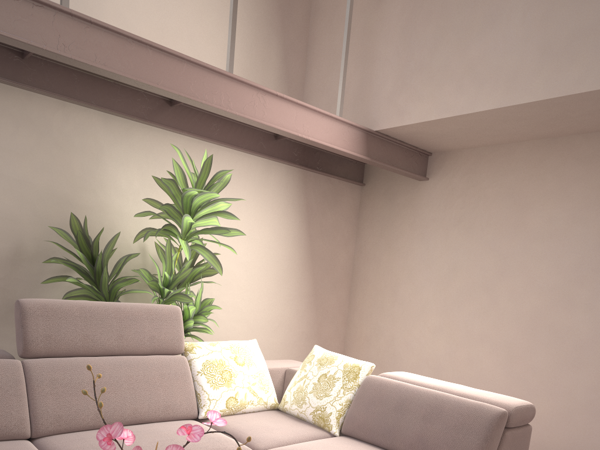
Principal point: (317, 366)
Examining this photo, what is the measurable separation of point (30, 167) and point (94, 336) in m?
1.26

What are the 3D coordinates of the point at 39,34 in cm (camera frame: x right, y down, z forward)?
(-122, -146, 233)

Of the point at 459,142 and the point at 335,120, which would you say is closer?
the point at 335,120

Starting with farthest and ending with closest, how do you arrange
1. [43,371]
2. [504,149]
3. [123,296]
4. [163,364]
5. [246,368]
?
[504,149] > [123,296] > [246,368] > [163,364] > [43,371]

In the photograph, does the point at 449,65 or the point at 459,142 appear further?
the point at 459,142

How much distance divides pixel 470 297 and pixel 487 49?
5.32 feet

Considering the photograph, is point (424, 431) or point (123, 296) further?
point (123, 296)

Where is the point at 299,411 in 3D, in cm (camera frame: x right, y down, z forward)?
(-10, 24, 288)

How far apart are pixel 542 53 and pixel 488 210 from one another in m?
1.14

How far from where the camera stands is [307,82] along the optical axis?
4.25 metres

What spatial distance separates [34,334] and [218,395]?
0.90 metres

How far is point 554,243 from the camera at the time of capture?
3.54 metres

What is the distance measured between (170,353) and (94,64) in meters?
1.40

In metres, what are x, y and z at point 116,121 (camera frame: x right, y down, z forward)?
(-1.24, -1.52, 3.28)

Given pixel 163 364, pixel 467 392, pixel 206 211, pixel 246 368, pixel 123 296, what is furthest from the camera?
pixel 123 296

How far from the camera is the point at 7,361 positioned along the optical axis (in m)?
2.25

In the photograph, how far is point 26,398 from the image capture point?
224 centimetres

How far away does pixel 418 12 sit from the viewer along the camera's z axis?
3459 mm

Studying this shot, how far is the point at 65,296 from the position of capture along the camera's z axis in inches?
123

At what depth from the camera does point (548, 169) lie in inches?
140

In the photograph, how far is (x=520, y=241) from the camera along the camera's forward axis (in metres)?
3.71

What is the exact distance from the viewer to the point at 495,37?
10.1ft

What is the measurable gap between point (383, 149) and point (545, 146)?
3.61 ft
